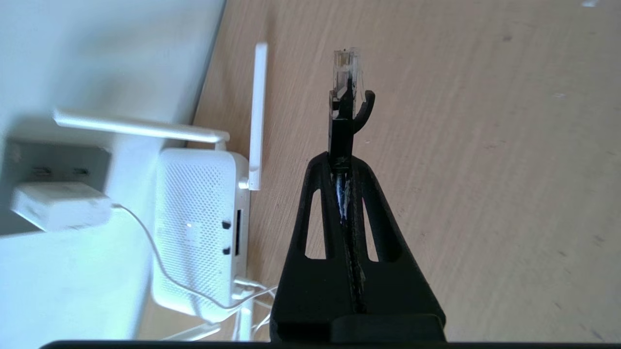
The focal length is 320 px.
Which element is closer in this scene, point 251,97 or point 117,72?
point 117,72

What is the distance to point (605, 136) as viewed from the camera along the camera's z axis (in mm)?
260

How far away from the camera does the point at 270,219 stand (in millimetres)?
379

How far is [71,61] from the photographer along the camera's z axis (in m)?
0.277

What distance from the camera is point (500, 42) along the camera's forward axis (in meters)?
0.286

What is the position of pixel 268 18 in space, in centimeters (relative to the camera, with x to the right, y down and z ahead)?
(-4.8, -18.7, 37.6)

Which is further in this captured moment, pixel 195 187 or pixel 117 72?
pixel 195 187

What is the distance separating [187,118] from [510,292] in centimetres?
41.4

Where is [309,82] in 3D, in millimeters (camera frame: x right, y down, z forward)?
(1, -105, 357)

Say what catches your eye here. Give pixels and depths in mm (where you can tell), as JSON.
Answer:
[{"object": "ethernet cable", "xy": [345, 67]}, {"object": "white adapter", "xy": [58, 210], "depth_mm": 282}, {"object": "grey wall socket", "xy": [53, 157], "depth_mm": 290}, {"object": "white router", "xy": [201, 228], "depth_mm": 375}]

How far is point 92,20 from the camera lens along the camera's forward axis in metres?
0.281

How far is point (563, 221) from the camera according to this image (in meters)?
0.272

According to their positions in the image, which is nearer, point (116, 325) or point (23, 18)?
point (23, 18)

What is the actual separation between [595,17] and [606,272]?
0.212 meters

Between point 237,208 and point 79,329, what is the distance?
24.4cm

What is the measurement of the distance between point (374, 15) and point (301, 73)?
0.097 metres

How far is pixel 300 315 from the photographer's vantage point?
6.8 centimetres

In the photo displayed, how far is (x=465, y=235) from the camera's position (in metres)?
0.301
